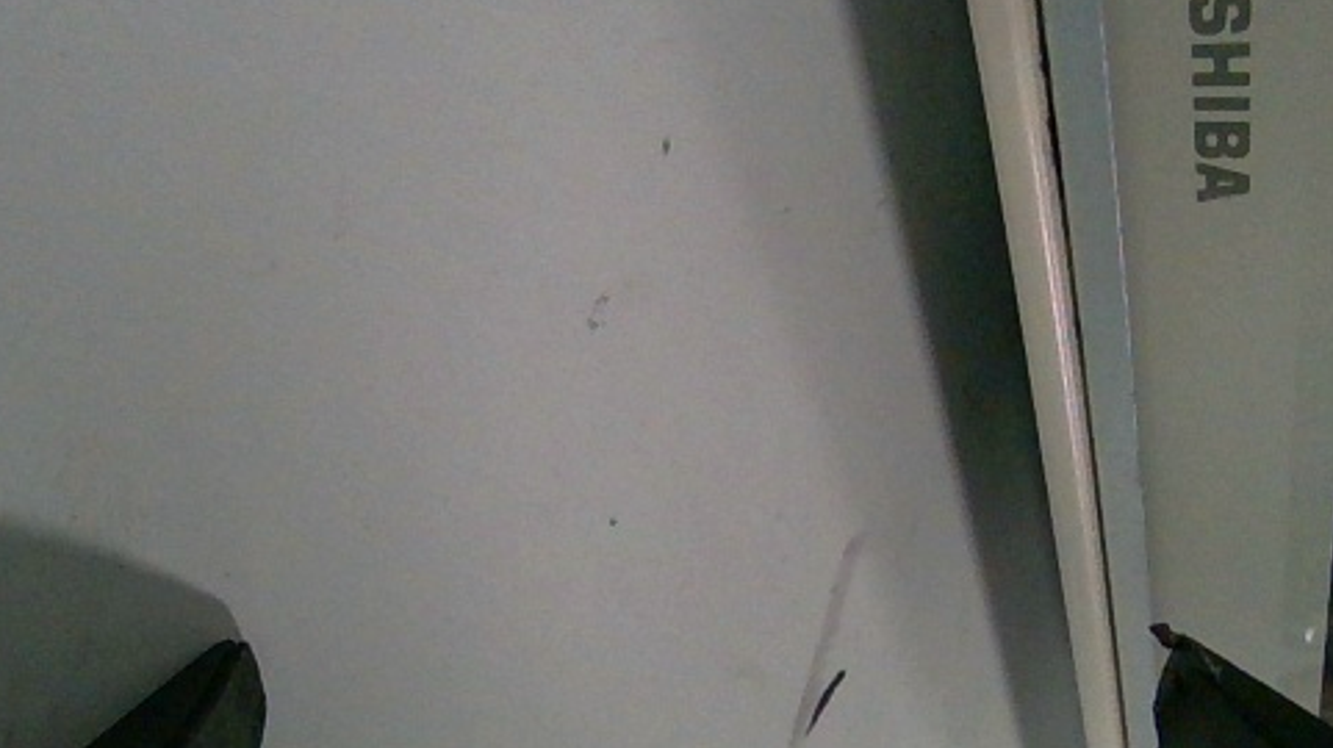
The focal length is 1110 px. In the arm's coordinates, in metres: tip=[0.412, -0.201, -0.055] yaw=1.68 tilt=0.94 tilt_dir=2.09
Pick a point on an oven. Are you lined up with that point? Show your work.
Oven: pixel (1234, 461)
Spot straight below the gripper: (477, 589)
Gap right in the image ≈ 0.104 m
Gap up in the image ≈ 0.005 m
Image right, in the arm's axes = (cos(yaw), sin(yaw)) = (cos(1.68), sin(1.68)) = (-0.109, 0.994)
Image up, in the arm's axes = (-sin(yaw), cos(yaw)) = (-0.994, -0.109)
Move = gap right · image right + gap up · image up = 0.104 · (-0.109, 0.994) + 0.005 · (-0.994, -0.109) = (-0.016, 0.103) m
Target = tip + move = (0.412, -0.201) + (-0.016, 0.103) = (0.396, -0.098) m
Length of the move = √((-0.016)² + 0.103²) = 0.104 m
Lined up (within 0.02 m)? 0.104 ≥ 0.02, so no
